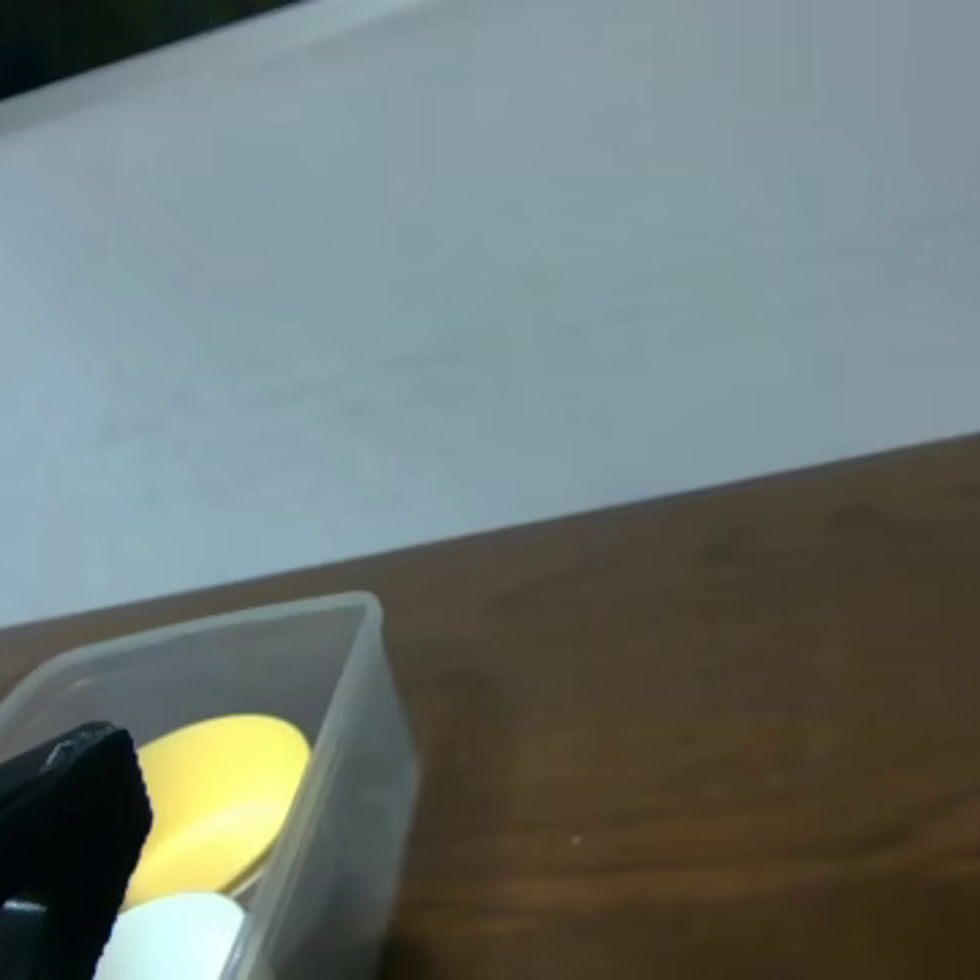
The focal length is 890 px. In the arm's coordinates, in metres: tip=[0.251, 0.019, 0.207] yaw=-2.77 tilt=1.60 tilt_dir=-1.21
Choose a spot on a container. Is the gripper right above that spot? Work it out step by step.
Container: at (349, 736)
Where the gripper would land: below the picture
Error right in the picture ~ -0.123 m
Error up in the picture ~ 0.203 m
Picture right, in the arm's axes = (cos(yaw), sin(yaw)) = (cos(-2.77), sin(-2.77)) = (-0.932, -0.363)
Picture up, in the arm's axes = (-sin(yaw), cos(yaw)) = (0.363, -0.932)
Move = error right * picture right + error up * picture up = -0.123 * (-0.932, -0.363) + 0.203 * (0.363, -0.932) = (0.188, -0.145) m
New position = tip + move = (0.251, 0.019) + (0.188, -0.145) = (0.439, -0.126) m
Length of the move = sqrt(0.188**2 + (-0.145)**2) = 0.237 m
Lined up (within 0.02 m)? 0.237 >= 0.02, so no
